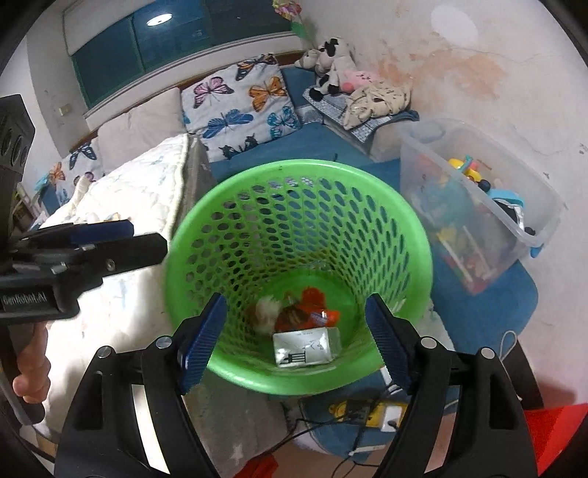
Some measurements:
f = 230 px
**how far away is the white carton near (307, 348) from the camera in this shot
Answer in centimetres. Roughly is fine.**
24

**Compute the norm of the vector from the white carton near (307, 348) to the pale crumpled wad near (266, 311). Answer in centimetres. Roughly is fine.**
15

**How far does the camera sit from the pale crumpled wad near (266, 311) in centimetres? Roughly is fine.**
37

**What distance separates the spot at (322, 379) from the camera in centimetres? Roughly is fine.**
13

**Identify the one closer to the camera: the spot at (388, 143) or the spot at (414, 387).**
spot at (414, 387)

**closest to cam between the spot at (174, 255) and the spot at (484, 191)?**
spot at (174, 255)

